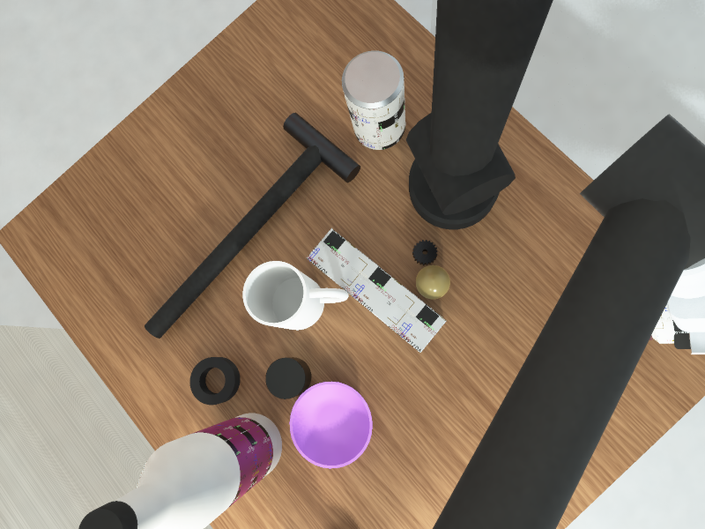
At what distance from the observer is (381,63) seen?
1.779 feet

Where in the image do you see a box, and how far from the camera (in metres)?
(376,290), 0.587 metres

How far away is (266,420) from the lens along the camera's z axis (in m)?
0.606

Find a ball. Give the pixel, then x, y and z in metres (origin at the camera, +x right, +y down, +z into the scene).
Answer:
(433, 282), at (0.091, 0.020, 0.580)

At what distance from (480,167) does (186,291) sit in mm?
374

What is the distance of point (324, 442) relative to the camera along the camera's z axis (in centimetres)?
60.0

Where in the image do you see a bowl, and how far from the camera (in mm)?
(330, 425), 603 mm

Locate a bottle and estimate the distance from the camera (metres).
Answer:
(196, 477), 0.405 metres

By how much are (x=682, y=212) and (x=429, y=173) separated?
286 mm

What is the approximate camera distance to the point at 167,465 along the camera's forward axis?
40.2 centimetres

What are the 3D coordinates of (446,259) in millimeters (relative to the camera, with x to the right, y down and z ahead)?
(113, -6, 623)

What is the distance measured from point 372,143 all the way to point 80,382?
2.350ft

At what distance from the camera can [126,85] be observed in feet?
4.637

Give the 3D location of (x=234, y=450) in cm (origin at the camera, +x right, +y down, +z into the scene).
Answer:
(-10.7, 16.9, 47.0)

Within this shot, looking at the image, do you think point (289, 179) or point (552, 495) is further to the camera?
point (289, 179)

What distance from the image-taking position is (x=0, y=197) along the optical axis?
1.403 metres

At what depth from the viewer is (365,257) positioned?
1.952 ft

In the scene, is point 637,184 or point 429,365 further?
point 429,365

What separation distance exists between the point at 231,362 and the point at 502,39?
48.1 cm

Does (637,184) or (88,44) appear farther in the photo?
(88,44)

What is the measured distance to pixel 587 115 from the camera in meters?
0.947
